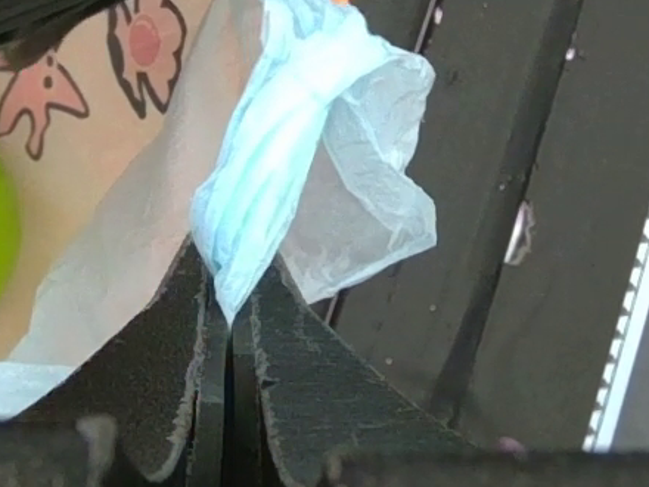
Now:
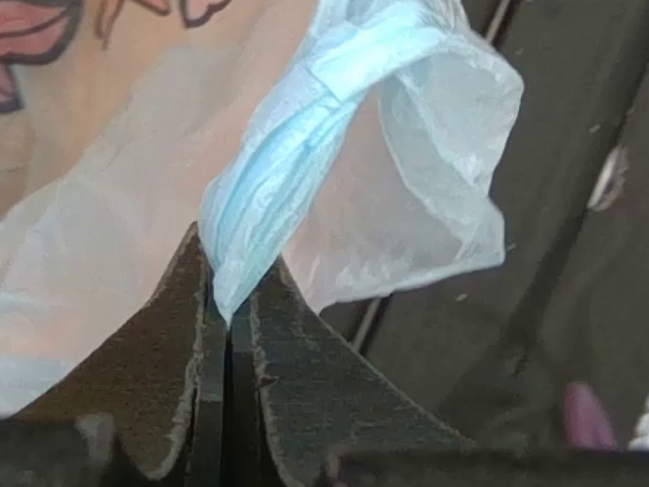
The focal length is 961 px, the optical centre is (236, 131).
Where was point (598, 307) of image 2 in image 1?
[522, 359]
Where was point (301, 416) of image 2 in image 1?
on the gripper
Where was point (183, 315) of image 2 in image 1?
on the gripper
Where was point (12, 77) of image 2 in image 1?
out of view
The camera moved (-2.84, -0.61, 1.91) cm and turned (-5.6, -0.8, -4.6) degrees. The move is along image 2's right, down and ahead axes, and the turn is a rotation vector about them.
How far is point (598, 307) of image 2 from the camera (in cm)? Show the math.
Same point in image 1: (522, 359)
Lens distortion: small
With the camera's turn undone = (522, 359) rotated by (5.6, 0.8, 4.6) degrees = (516, 285)
Shift in x = 516 − 598 = -82 px
Pixels from centre = 516 − 236 = 280 px
Depth = (focal length × move right − pixels from centre × move ahead) / shift = (961 × (-2.84) − 280 × 1.91) / (-82) = (-2729.24 − 534.8) / (-82) = -3264.04 / (-82) = 39.8 cm
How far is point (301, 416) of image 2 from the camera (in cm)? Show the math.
Same point in image 1: it moves with the camera, so can't triangulate
Depth ≈ 8.1 cm
